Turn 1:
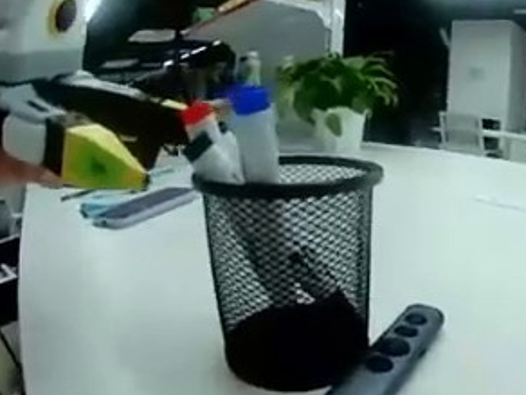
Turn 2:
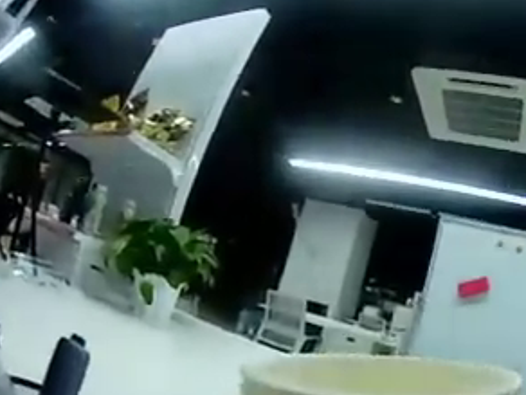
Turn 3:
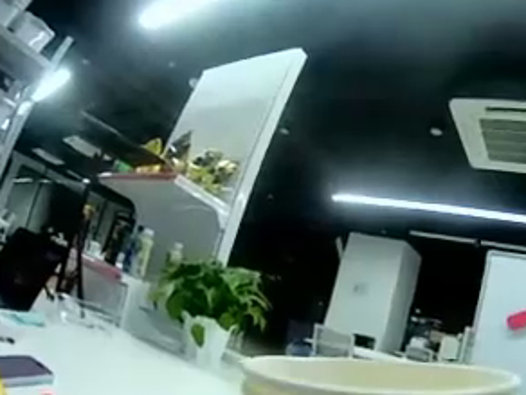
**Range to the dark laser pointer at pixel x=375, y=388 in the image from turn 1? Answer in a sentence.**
In camera coordinates, the dark laser pointer at pixel x=375, y=388 in the image from turn 1 has a depth of 14 centimetres.

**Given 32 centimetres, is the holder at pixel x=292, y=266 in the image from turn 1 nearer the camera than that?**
yes

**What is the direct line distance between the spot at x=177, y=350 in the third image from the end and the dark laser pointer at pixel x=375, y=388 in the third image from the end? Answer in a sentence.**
Taking depth into account, the spot at x=177, y=350 in the third image from the end and the dark laser pointer at pixel x=375, y=388 in the third image from the end are 12 centimetres apart.

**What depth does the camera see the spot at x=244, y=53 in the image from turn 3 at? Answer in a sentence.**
The spot at x=244, y=53 in the image from turn 3 is at a depth of 299 centimetres.

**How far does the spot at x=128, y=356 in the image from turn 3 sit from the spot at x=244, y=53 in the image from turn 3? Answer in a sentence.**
The real-world distance between the spot at x=244, y=53 in the image from turn 3 and the spot at x=128, y=356 in the image from turn 3 is approximately 264 centimetres.

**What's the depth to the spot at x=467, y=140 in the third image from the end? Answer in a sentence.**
The spot at x=467, y=140 in the third image from the end is at a depth of 306 centimetres.

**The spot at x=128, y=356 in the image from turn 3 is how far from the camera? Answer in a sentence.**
The distance from the camera to the spot at x=128, y=356 in the image from turn 3 comes out to 86 centimetres.

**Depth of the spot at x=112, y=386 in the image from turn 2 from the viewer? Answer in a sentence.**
Relative to the camera, the spot at x=112, y=386 in the image from turn 2 sits at a depth of 48 centimetres.

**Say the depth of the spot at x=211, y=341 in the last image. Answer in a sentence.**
The estimated depth of the spot at x=211, y=341 in the last image from the camera is 106 centimetres.

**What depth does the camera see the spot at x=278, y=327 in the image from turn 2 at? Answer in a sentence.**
The distance from the camera to the spot at x=278, y=327 in the image from turn 2 is 347 centimetres.

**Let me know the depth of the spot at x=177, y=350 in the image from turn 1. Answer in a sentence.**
Relative to the camera, the spot at x=177, y=350 in the image from turn 1 sits at a depth of 21 centimetres.

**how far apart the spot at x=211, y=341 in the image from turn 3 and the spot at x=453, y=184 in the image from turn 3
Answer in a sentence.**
The distance from the spot at x=211, y=341 in the image from turn 3 to the spot at x=453, y=184 in the image from turn 3 is 336 centimetres.

